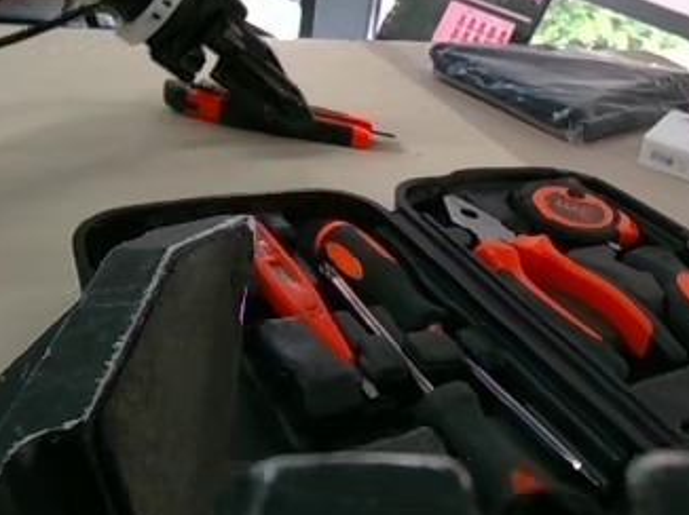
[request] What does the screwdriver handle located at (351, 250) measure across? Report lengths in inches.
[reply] 0.9 inches.
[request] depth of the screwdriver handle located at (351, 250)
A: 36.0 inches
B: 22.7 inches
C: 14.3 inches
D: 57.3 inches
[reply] C
